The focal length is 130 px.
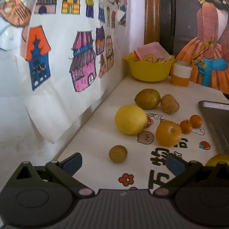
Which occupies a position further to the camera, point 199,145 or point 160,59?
point 160,59

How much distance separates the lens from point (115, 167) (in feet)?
0.616

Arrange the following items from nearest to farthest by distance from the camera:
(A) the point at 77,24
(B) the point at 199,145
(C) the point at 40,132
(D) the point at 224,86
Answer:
(C) the point at 40,132 → (A) the point at 77,24 → (B) the point at 199,145 → (D) the point at 224,86

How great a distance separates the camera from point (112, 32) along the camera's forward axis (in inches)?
13.47

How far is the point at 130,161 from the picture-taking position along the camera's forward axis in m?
0.199

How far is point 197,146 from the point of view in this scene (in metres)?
0.216

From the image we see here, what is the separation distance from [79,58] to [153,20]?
0.508 meters

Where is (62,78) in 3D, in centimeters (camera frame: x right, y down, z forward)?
(-8.1, -5.7, 18.7)

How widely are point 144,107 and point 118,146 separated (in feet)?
0.519

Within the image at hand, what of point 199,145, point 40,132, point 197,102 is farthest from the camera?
point 197,102

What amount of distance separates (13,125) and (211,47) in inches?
39.38

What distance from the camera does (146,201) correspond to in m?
0.047

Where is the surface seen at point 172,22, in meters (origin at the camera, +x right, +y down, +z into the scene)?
(0.351, -0.591, 0.613)

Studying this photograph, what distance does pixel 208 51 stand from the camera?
620 millimetres

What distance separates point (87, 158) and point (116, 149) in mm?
53

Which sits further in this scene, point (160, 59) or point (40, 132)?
point (160, 59)

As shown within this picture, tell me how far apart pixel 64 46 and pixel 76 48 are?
0.030 meters

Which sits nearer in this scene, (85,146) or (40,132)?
(40,132)

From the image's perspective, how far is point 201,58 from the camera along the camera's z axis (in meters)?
0.667

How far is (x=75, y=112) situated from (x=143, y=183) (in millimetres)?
161

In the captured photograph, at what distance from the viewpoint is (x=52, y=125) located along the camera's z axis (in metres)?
0.170

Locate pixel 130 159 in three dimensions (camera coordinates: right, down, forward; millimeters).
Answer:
(25, 73, 201)

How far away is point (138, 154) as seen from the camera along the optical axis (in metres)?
0.210
